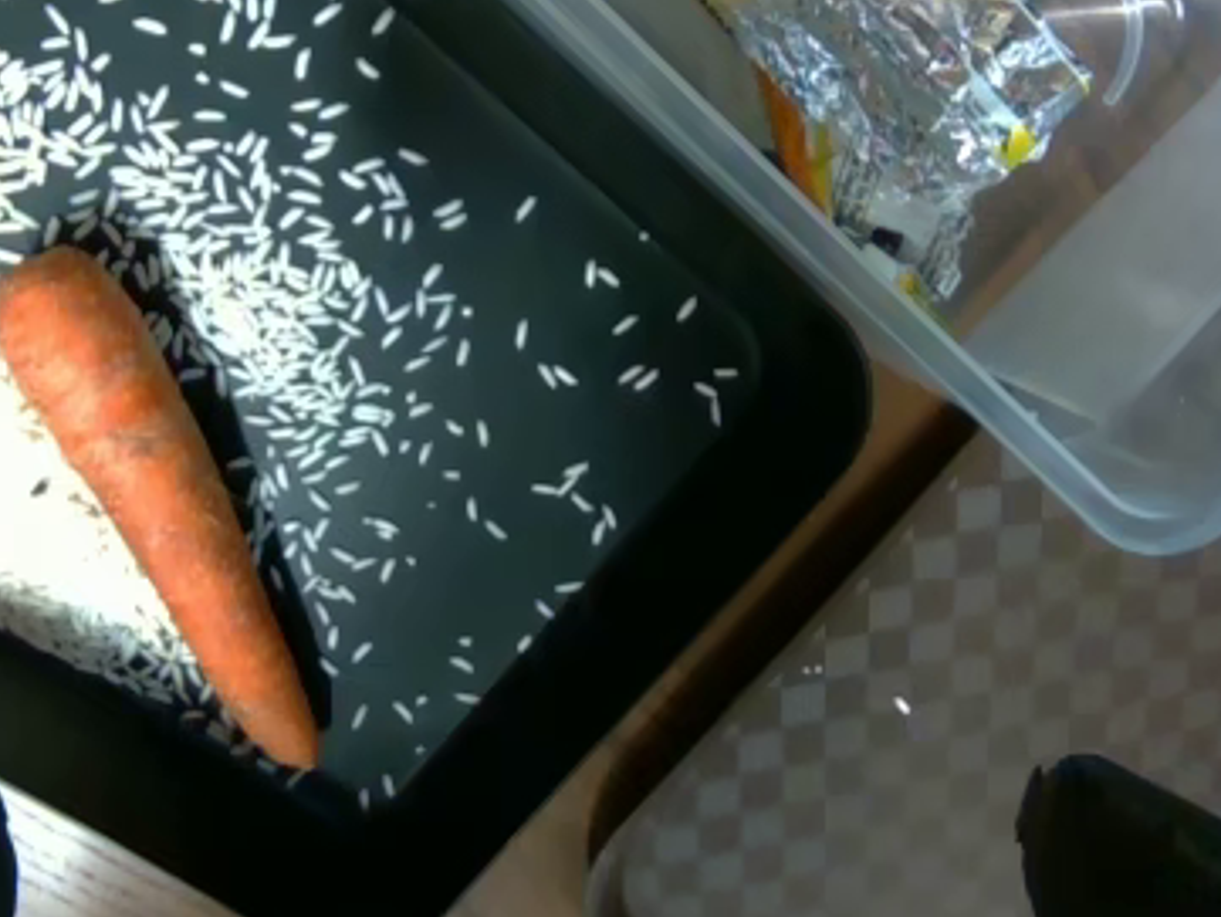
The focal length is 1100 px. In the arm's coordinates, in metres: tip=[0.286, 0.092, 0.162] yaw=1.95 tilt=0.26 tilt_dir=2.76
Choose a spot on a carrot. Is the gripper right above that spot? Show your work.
Carrot: pixel (150, 529)
Spot straight below the gripper: (376, 383)
Error right in the picture ≈ -0.050 m
Error up in the picture ≈ -0.026 m
Picture right, in the arm's axes = (cos(yaw), sin(yaw)) = (cos(1.95), sin(1.95)) = (-0.370, 0.929)
Picture up, in the arm's axes = (-sin(yaw), cos(yaw)) = (-0.929, -0.370)
Move = error right · picture right + error up · picture up = -0.050 · (-0.370, 0.929) + (-0.026) · (-0.929, -0.370) = (0.043, -0.037) m
Goal = tip + move = (0.286, 0.092) + (0.043, -0.037) = (0.329, 0.055) m
Distance to move = √(0.043² + (-0.037)²) = 0.057 m
Lined up (within 0.02 m)? 0.057 ≥ 0.02, so no
